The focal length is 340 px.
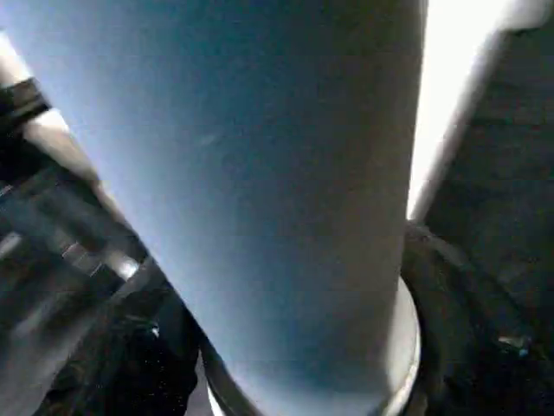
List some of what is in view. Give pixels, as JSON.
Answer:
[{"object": "leg", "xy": [286, 191]}]

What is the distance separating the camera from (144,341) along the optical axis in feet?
0.227

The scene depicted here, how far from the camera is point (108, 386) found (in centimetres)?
6.2

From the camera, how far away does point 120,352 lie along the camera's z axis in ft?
0.213
